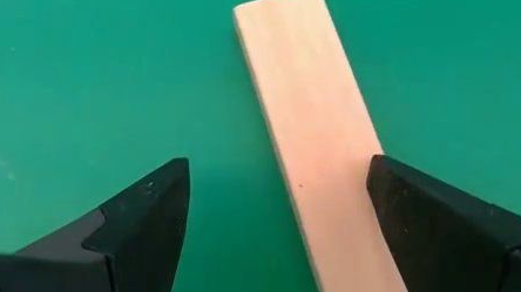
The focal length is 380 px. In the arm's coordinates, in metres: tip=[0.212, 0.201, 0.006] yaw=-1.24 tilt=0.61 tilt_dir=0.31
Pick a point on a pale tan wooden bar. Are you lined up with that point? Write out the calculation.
Pale tan wooden bar: at (317, 144)
Where the gripper would land if lowered vertically: (273, 183)
Error right in the image ≈ 0.013 m
Error up in the image ≈ 0.011 m
Image right, in the arm's axes = (cos(yaw), sin(yaw)) = (cos(-1.24), sin(-1.24)) = (0.325, -0.946)
Image up, in the arm's axes = (-sin(yaw), cos(yaw)) = (0.946, 0.325)
Move = error right × image right + error up × image up = 0.013 × (0.325, -0.946) + 0.011 × (0.946, 0.325) = (0.015, -0.009) m
Goal = tip + move = (0.212, 0.201) + (0.015, -0.009) = (0.227, 0.192) m
Length of the move = √(0.015² + (-0.009)²) = 0.017 m
Lined up (within 0.02 m)? 0.017 < 0.02, so yes
